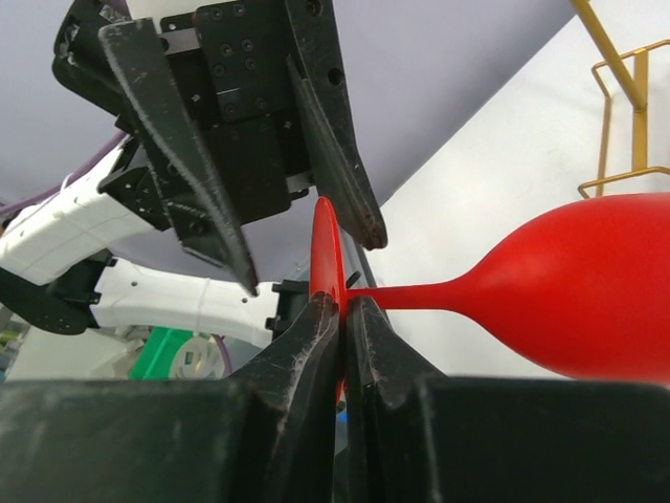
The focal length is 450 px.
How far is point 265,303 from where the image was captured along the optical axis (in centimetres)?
51.0

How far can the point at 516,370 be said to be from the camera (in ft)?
1.399

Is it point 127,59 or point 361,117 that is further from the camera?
point 361,117

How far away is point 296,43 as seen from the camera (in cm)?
19.6

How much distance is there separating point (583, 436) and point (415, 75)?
0.712 metres

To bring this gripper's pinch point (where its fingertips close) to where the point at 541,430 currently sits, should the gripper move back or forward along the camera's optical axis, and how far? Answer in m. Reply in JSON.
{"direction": "back", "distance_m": 0.118}

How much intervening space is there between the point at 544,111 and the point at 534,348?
1.619 feet

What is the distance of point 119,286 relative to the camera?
1.612 feet

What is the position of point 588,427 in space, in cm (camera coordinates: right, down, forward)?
(1.8, 1.2, 3.1)

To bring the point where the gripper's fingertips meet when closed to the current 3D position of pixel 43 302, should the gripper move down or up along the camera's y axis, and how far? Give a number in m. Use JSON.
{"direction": "down", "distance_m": 0.033}

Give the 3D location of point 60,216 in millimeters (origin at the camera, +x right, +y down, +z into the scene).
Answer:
(-229, -29, 382)

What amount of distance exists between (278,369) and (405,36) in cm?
65.8

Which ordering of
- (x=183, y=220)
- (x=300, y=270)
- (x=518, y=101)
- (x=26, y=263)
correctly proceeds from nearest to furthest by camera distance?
(x=183, y=220)
(x=26, y=263)
(x=518, y=101)
(x=300, y=270)

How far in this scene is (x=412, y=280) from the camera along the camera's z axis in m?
0.597

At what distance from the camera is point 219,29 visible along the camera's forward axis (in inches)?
7.88

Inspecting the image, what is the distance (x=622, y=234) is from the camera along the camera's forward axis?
5.87 inches

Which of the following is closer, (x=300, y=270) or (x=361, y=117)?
(x=361, y=117)

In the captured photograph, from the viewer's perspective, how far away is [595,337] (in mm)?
148

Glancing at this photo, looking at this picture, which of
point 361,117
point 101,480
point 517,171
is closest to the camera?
point 101,480

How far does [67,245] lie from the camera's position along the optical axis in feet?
1.346

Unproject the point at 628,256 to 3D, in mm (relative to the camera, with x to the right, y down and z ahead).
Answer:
(98, 2, 146)

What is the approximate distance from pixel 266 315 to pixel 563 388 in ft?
1.587

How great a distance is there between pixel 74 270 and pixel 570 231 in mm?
477

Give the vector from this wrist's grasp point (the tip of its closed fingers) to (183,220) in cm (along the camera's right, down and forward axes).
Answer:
(-7.3, -3.2, 6.3)

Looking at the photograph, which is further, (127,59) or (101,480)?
(127,59)

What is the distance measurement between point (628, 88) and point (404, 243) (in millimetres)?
334

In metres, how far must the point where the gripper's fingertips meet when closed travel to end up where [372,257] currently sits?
0.549
